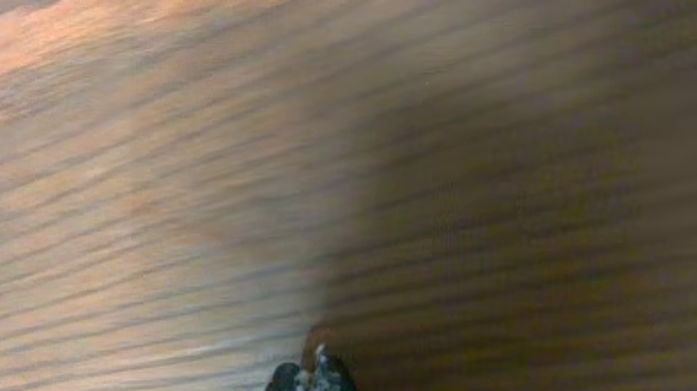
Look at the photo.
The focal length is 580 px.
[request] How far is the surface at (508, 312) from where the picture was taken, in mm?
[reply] Somewhere near 91mm.
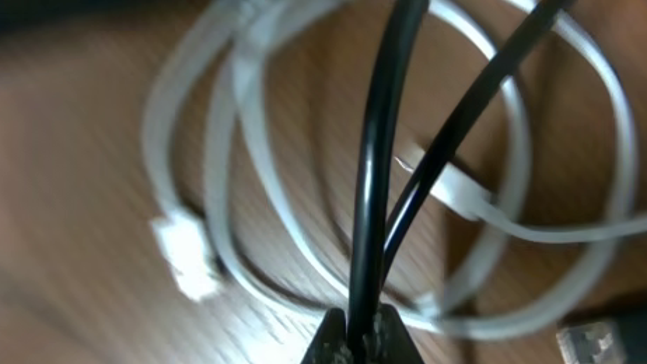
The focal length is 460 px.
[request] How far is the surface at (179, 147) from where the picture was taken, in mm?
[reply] Somewhere near 151mm.
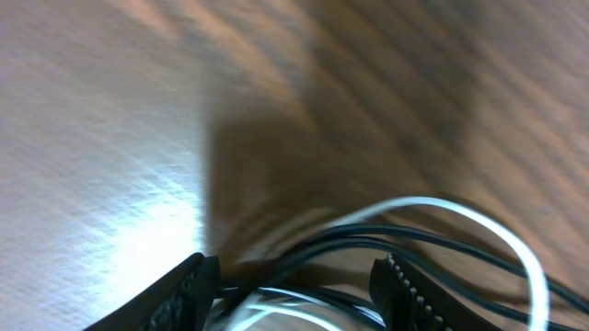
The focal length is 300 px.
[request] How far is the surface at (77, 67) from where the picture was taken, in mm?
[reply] Somewhere near 100mm.
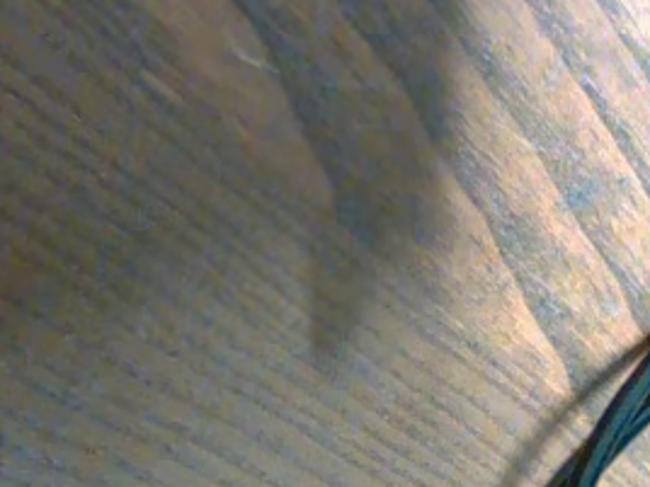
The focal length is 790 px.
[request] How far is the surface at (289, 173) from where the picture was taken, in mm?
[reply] Somewhere near 113mm.
